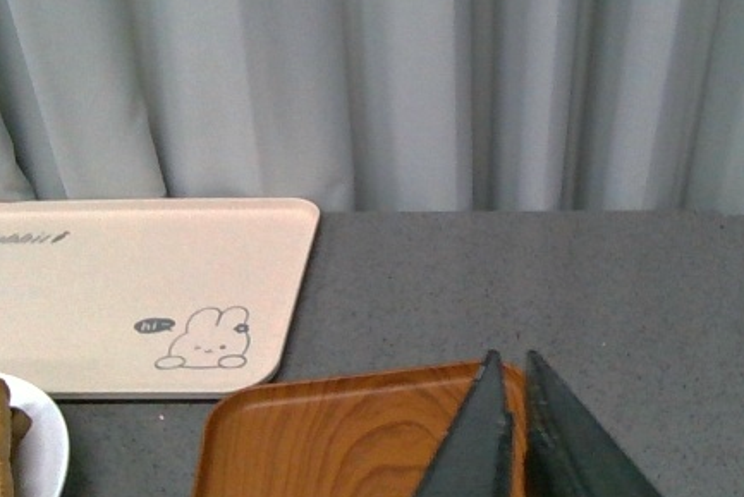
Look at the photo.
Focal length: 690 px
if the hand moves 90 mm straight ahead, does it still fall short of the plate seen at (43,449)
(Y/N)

Y.

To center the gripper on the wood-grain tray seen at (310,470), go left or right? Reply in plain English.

With the gripper as reference, the wood-grain tray seen at (310,470) sits to the left.

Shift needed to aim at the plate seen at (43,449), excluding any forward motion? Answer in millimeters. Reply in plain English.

The horizontal and vertical correction to target the plate seen at (43,449) is 249 mm left and 262 mm down.

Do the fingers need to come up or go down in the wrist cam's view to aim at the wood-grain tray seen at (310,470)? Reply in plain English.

To point straight at the wood-grain tray seen at (310,470), the robot's hand shifts in its camera picture down.

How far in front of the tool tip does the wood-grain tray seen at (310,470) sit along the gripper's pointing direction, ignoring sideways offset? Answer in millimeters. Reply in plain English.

The approach-axis offset between the TCP and the wood-grain tray seen at (310,470) is 214 mm.

